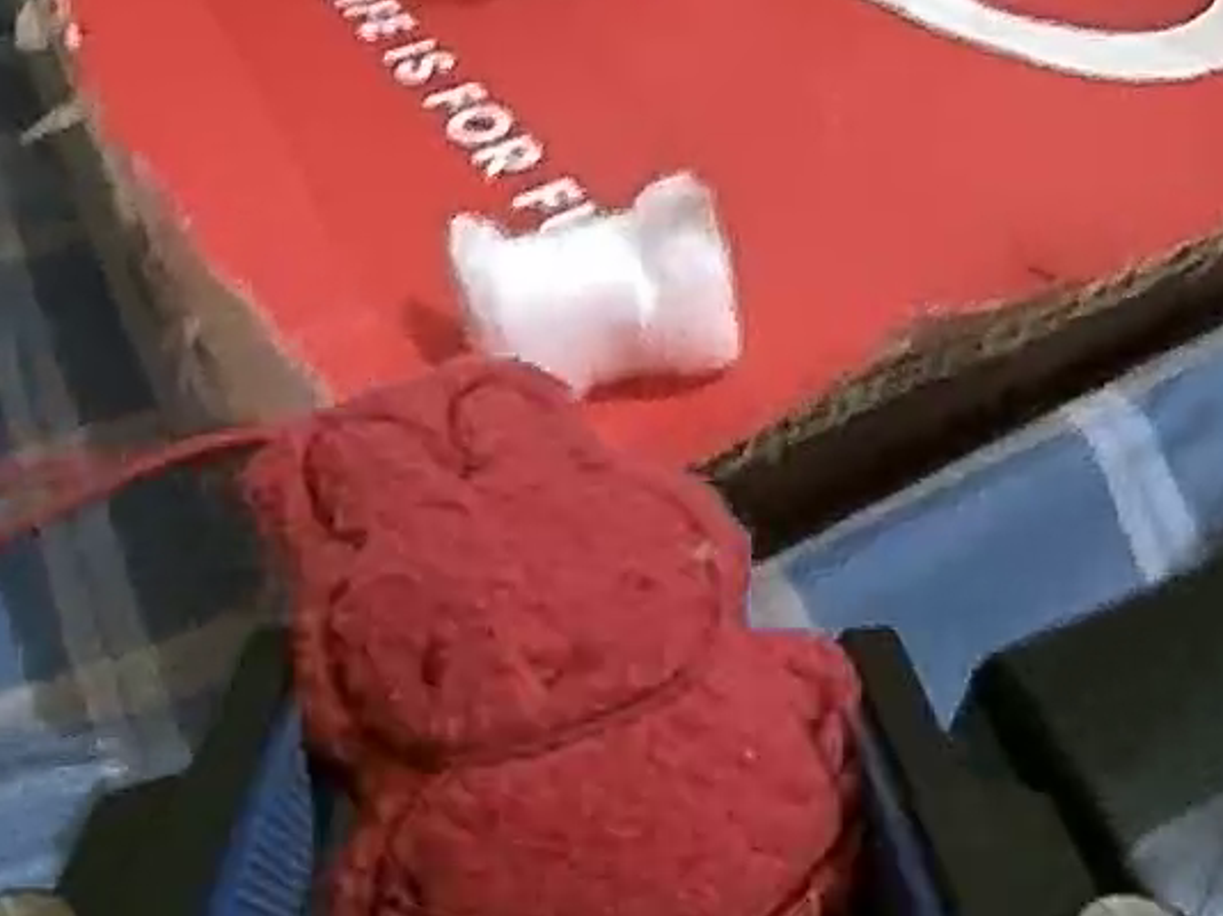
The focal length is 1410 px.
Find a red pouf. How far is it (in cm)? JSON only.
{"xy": [598, 857], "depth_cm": 9.3}
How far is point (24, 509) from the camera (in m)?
0.217
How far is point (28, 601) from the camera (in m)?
0.204
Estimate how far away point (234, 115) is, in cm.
26.2
